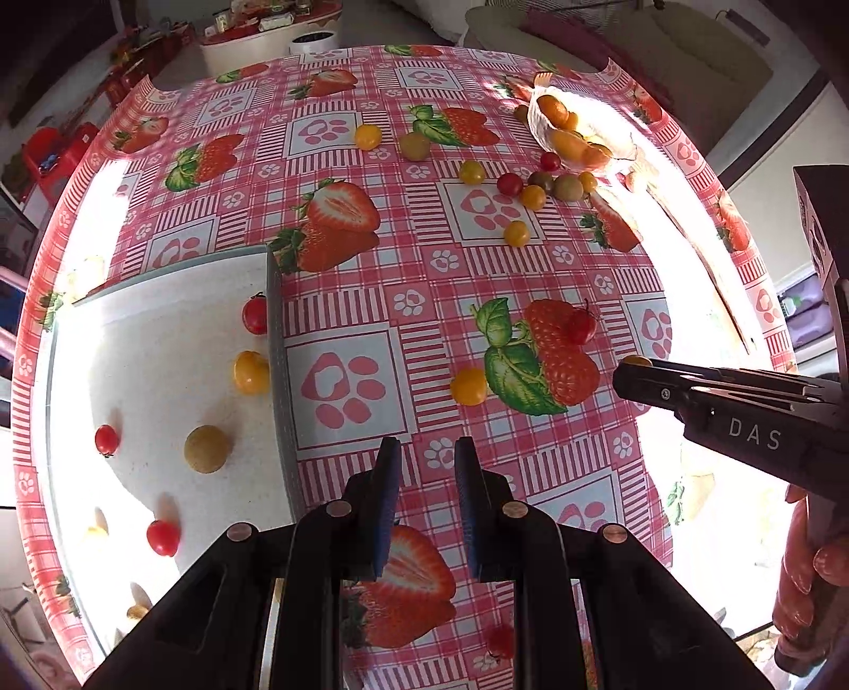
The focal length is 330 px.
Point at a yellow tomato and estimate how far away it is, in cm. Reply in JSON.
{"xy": [468, 386], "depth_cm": 17.9}
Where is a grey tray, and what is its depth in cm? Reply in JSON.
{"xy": [276, 340], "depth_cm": 16.1}
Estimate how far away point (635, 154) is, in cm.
23.3
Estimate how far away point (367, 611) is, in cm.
14.6
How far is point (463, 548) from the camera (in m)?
0.16
